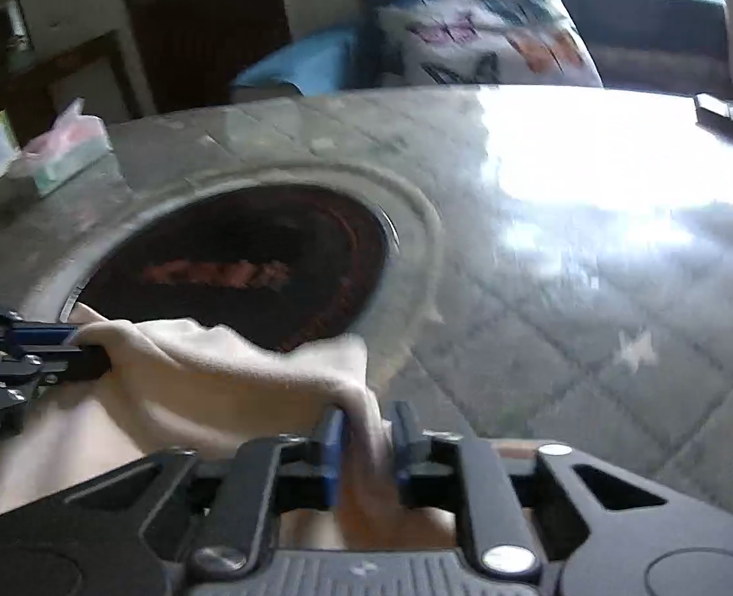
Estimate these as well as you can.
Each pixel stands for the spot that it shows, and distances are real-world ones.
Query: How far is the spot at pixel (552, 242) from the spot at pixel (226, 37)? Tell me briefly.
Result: Roughly 93.7 inches.
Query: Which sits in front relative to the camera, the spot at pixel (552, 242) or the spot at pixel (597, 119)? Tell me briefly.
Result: The spot at pixel (552, 242).
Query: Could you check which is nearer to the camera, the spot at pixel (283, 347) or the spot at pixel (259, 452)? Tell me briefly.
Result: Closer: the spot at pixel (259, 452)
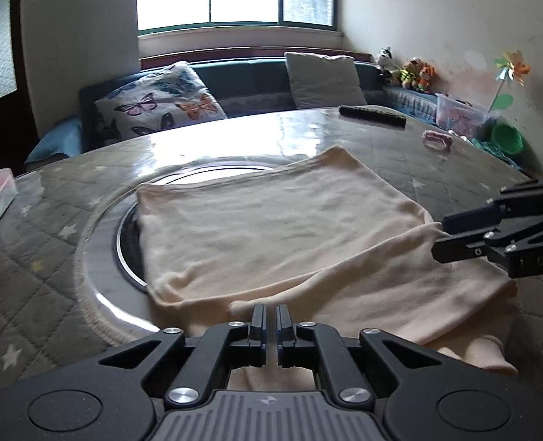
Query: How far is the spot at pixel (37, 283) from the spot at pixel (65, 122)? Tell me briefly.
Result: Roughly 61.9 inches.
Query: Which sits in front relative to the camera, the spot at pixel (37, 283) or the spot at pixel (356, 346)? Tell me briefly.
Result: The spot at pixel (356, 346).
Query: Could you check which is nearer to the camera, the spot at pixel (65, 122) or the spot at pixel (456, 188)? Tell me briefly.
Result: Closer: the spot at pixel (456, 188)
